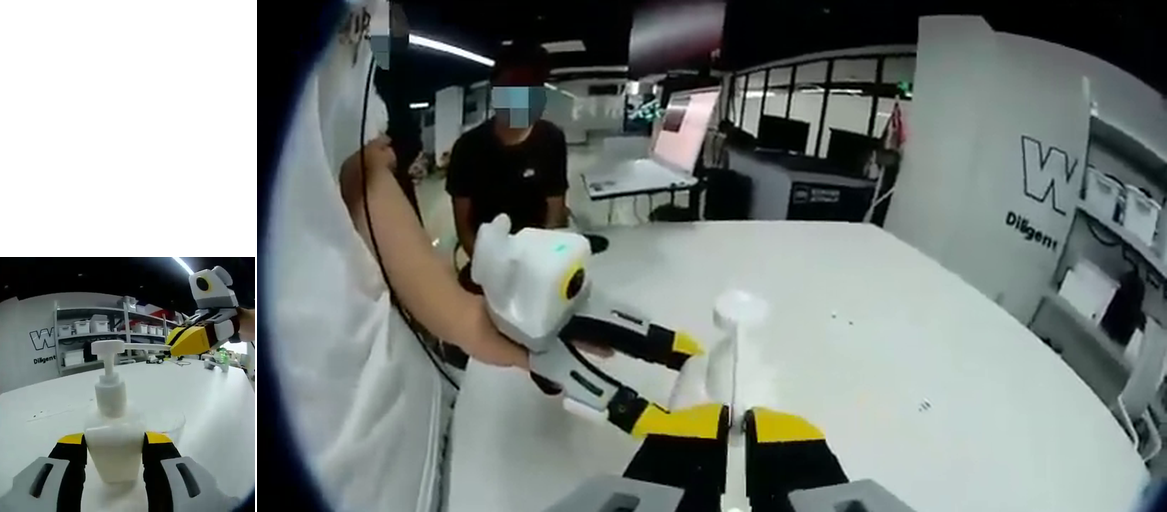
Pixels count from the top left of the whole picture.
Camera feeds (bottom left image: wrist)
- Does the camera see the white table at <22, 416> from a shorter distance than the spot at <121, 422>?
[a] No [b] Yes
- [a]
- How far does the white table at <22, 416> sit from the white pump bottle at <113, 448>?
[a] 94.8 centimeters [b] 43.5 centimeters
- [b]
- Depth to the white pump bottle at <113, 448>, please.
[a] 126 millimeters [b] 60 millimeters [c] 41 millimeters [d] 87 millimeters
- [d]
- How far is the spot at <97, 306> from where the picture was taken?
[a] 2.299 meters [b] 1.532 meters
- [a]
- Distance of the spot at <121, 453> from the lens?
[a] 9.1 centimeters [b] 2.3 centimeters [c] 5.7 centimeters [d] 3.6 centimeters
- [a]
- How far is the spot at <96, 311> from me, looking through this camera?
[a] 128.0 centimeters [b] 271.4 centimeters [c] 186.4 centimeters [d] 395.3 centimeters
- [c]
